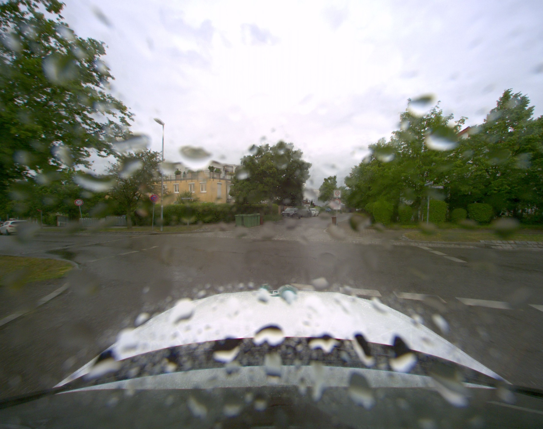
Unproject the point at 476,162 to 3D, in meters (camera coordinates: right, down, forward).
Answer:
(14.74, -3.70, 14.92)

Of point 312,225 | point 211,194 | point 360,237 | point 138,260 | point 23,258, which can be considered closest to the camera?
point 138,260

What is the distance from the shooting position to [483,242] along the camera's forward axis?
29.3 feet

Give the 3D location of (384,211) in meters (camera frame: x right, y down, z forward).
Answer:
(9.07, -0.16, 16.81)

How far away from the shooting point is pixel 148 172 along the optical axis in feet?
51.2

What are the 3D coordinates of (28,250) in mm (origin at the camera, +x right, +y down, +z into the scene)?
(-11948, 1790, 9845)

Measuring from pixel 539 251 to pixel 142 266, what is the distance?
13.8 metres

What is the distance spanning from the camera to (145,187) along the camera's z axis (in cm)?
1604

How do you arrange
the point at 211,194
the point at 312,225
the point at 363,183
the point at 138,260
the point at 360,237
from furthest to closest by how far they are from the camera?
the point at 211,194 → the point at 363,183 → the point at 312,225 → the point at 360,237 → the point at 138,260

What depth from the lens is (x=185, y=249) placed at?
871cm

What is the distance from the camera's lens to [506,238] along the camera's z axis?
8.99 meters

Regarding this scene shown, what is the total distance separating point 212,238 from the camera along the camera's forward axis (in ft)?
37.5

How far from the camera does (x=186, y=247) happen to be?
923 cm

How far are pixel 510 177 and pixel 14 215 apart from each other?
2012 inches

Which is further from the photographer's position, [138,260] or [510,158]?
[510,158]

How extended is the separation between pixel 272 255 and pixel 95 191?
2570 cm

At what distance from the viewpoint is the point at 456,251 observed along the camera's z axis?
7606 mm

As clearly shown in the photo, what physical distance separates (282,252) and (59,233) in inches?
963

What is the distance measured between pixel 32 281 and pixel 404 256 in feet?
34.0

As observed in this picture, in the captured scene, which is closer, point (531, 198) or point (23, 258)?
point (23, 258)

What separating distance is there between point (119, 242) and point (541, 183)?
26.3 m

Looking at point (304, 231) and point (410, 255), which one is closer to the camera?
point (410, 255)

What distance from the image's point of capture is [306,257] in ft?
22.6
